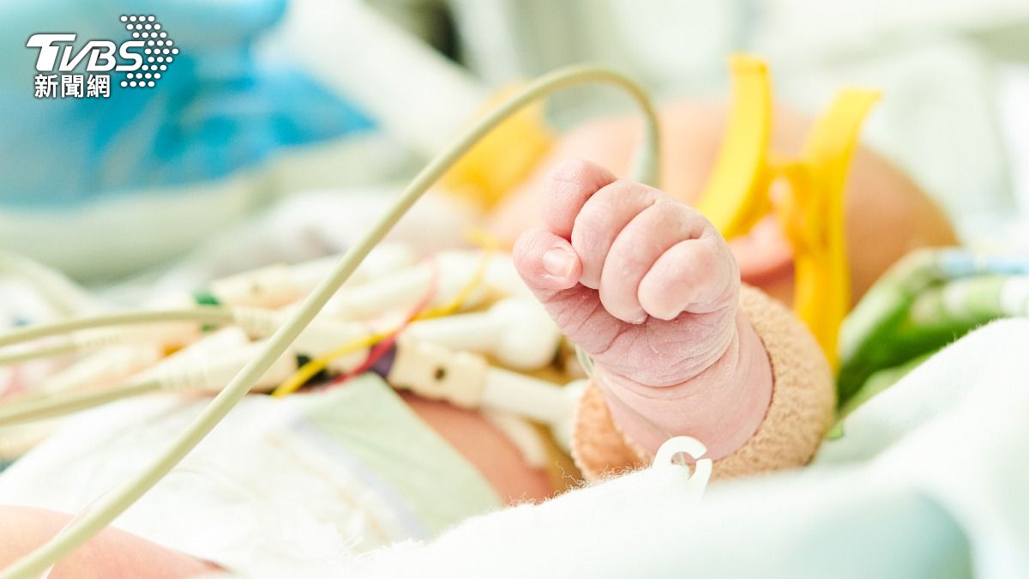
Can you estimate how far the white plastic clip at <693, 454> is from the yellow wire at <381, 336>? Report lengths in centimetres.
8.3 cm.
Is the distance from the camera to the white plastic clip greater than the distance to the white cable connector at <303, 278>?
No.
Depth reading at the red wire at <395, 333>? Report lengths in centimetres.
24.9 cm.
Distance to the spot at <9, 240> exceeds distance to the spot at <363, 301> by how much? Report lengths in centimetres.
7.4 cm.
